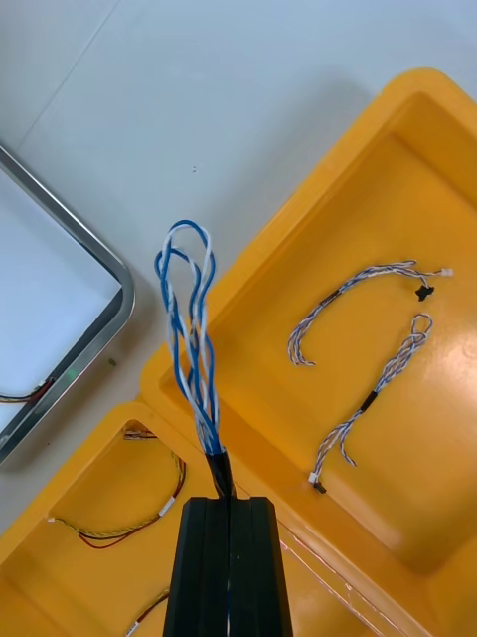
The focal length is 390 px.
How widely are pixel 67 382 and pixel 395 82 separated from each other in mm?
341

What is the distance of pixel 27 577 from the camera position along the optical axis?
0.409 m

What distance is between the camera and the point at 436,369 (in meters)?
0.335

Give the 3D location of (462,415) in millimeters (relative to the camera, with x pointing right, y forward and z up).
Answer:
(202, 338, -84)

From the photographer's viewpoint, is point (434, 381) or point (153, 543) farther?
point (153, 543)

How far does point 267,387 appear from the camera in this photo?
0.355 meters

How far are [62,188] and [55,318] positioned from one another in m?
0.119

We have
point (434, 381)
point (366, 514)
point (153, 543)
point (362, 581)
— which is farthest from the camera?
point (153, 543)

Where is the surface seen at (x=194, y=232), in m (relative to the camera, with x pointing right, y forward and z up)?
(-0.032, 0.349, 0.076)

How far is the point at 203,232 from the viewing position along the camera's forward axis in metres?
0.344

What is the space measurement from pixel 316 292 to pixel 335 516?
0.197 metres

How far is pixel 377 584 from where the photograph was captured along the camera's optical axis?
300 mm

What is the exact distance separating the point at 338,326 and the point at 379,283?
5.0 cm

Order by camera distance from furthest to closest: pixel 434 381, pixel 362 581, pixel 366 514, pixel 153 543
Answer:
pixel 153 543, pixel 366 514, pixel 434 381, pixel 362 581

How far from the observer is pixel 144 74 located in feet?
1.097

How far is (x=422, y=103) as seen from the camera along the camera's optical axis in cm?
26.1

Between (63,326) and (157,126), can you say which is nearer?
(157,126)

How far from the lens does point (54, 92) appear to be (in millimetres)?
345

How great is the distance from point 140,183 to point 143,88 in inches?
3.16

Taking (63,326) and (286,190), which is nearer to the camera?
(286,190)

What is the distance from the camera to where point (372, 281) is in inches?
13.09

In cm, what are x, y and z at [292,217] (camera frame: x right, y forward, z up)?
(4.4, 27.4, 7.0)

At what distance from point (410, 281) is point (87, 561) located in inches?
16.34
